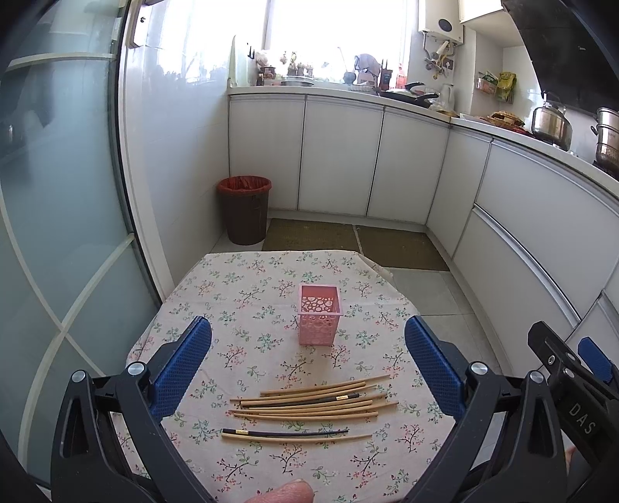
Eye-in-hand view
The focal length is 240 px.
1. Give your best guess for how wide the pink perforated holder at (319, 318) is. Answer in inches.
2.8 in
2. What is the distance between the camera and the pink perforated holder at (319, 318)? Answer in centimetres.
41.0 cm
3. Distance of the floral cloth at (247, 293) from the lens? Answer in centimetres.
55.7 cm
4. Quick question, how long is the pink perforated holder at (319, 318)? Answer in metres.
0.122 m
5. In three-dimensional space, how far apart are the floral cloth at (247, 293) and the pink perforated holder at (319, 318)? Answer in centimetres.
22.3 cm
